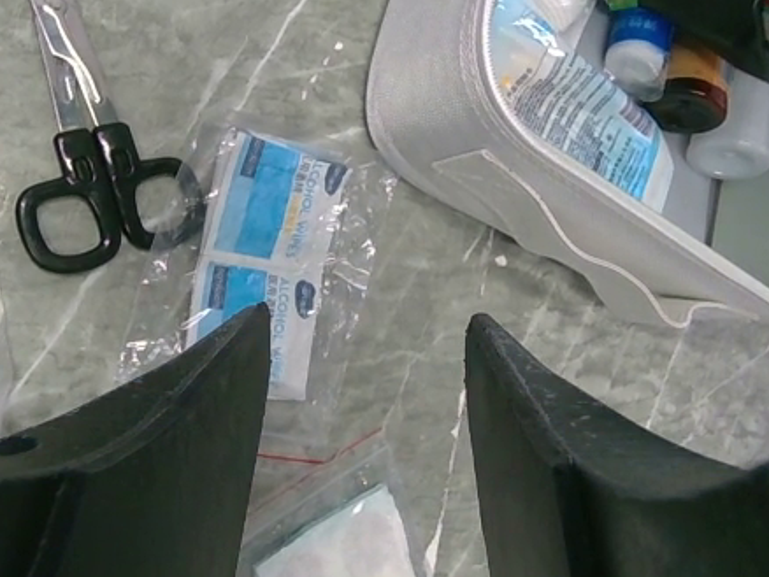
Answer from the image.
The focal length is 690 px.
The medicine kit located at (441,107): how far in front of the fingers, along the direction the hand points in m? Format: JSON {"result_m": 0.119}
left or right for the medicine kit located at (441,107)
Format: JSON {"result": "right"}
